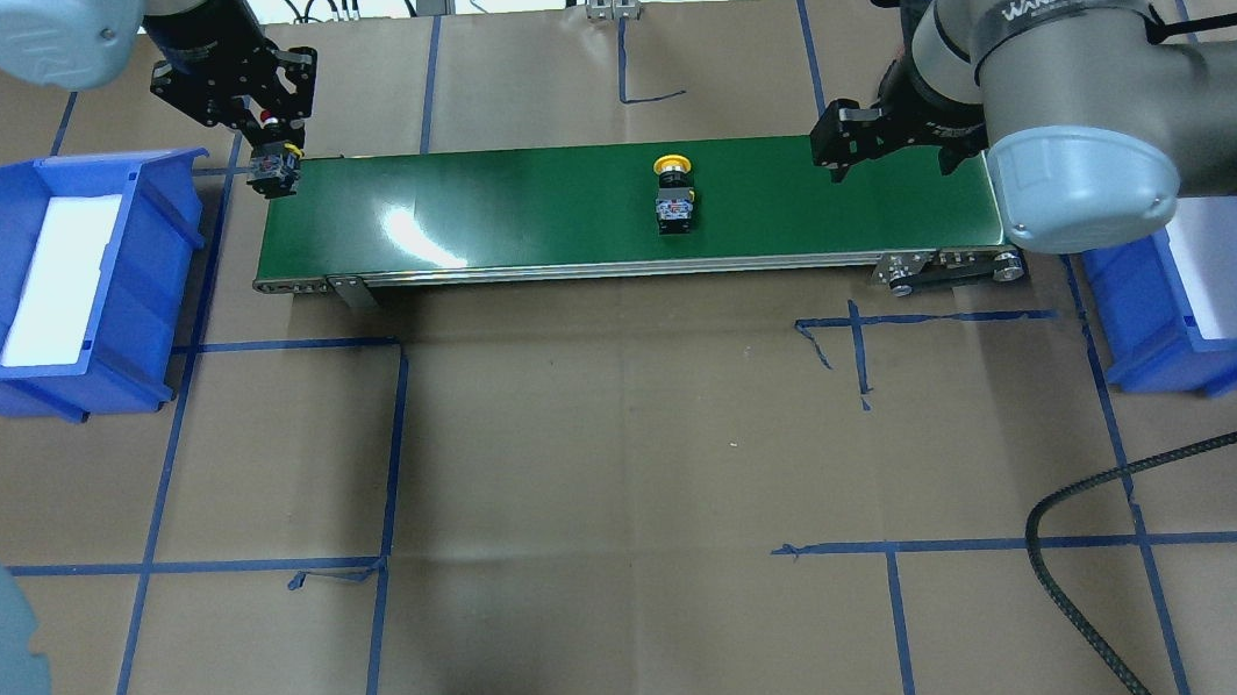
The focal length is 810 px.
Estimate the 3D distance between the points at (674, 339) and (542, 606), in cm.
30.5
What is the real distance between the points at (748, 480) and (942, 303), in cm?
29.0
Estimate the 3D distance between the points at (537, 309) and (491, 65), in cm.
35.9
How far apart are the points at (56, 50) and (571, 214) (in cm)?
50.8
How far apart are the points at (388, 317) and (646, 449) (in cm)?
32.5
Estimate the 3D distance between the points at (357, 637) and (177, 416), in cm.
31.8
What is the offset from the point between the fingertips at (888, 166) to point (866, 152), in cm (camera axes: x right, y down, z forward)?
-4.0, 0.4, -6.8
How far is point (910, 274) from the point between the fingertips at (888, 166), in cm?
20.4
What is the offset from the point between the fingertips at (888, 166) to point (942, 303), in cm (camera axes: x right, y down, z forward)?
12.1, 10.8, 18.4
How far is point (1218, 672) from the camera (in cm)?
72.0
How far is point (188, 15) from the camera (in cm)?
56.8
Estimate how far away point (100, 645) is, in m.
0.775
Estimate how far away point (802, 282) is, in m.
0.899
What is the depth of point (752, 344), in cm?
87.0
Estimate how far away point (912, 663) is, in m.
0.735
